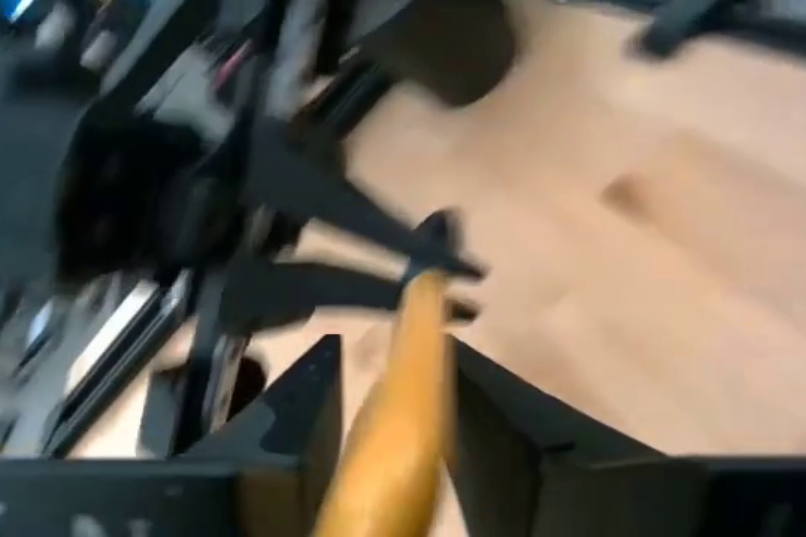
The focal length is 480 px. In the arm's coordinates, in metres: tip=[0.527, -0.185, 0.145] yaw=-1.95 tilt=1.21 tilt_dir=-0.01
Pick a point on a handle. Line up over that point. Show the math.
Handle: pixel (406, 403)
Spot straight below the gripper: (611, 489)
Offset right in the image ≈ 0.014 m (measured in the arm's xy plane; from this camera angle, the point appears left of the landing spot)
Offset up in the image ≈ -0.021 m (measured in the arm's xy plane; from this camera angle, the point appears above the landing spot)
Image right, in the arm's axes = (cos(yaw), sin(yaw)) = (cos(-1.95), sin(-1.95)) = (-0.370, -0.929)
Image up, in the arm's axes = (-sin(yaw), cos(yaw)) = (0.929, -0.370)
Move = offset right × image right + offset up × image up = 0.014 × (-0.370, -0.929) + (-0.021) × (0.929, -0.370) = (-0.025, -0.005) m
New position = tip + move = (0.527, -0.185) + (-0.025, -0.005) = (0.502, -0.190) m
Length of the move = √((-0.025)² + (-0.005)²) = 0.025 m
Lined up already (within 0.02 m)? 0.025 ≥ 0.02, so no
